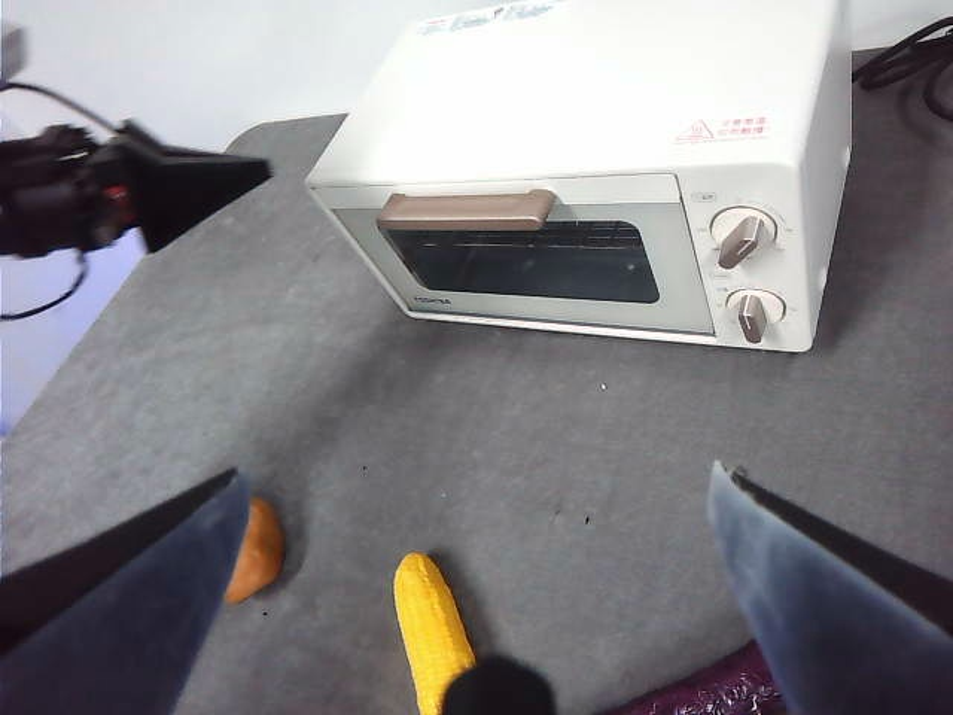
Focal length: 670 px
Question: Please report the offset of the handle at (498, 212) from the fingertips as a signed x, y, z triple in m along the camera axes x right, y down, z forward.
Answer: (0.006, -0.119, 0.302)

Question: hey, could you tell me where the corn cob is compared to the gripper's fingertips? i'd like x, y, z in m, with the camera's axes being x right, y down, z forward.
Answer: (-0.033, 0.168, 0.311)

